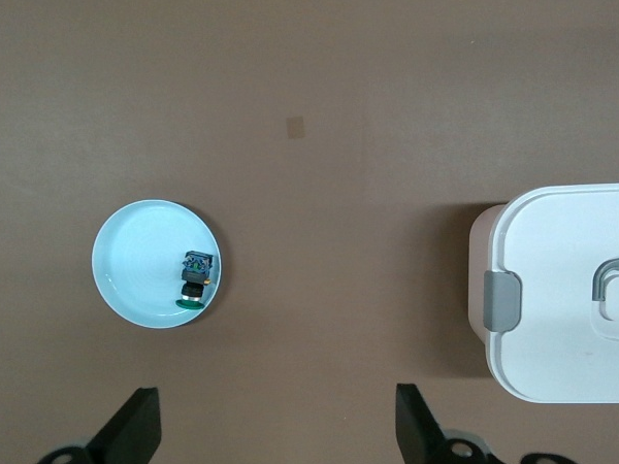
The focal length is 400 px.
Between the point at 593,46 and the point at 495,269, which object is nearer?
the point at 495,269

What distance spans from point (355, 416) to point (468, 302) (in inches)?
9.38

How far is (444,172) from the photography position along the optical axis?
560mm

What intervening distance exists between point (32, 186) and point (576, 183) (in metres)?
0.772

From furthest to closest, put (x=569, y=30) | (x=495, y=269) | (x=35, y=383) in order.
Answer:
(x=35, y=383) > (x=569, y=30) > (x=495, y=269)

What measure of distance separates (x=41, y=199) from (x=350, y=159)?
448mm

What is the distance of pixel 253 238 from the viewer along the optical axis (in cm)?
57.3

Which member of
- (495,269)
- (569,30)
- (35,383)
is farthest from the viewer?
(35,383)

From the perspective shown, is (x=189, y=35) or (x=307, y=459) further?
(x=307, y=459)

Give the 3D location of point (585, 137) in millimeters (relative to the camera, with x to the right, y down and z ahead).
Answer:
(380, -130, 553)

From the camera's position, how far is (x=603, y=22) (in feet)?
1.772

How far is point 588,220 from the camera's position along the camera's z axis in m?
0.411

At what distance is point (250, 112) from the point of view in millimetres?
557

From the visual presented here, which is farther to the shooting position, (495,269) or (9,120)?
(9,120)

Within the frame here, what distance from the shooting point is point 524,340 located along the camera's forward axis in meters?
0.422

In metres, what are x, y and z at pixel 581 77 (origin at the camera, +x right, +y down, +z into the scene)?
(0.369, -0.209, 0.546)

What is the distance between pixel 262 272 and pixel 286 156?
0.555 ft

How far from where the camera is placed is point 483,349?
0.581 metres

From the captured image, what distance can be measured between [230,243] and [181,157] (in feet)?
0.461

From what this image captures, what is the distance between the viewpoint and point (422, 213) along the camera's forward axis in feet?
1.856

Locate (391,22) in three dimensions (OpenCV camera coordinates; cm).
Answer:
(11.1, -28.3, 54.4)

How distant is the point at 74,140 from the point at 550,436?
2.693 feet

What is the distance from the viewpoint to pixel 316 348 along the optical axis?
58.5cm
